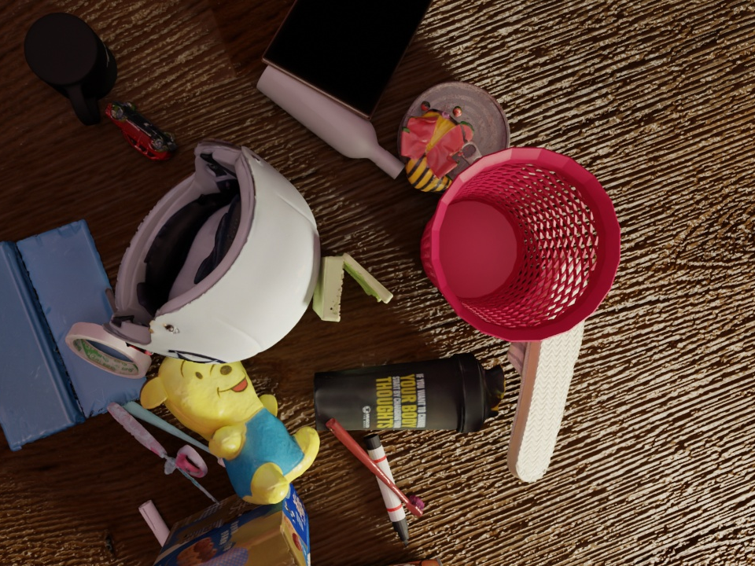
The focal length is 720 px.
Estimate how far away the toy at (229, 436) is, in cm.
81.5
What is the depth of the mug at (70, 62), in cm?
81.7
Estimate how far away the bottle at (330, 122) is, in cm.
85.9
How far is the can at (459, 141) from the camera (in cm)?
87.5
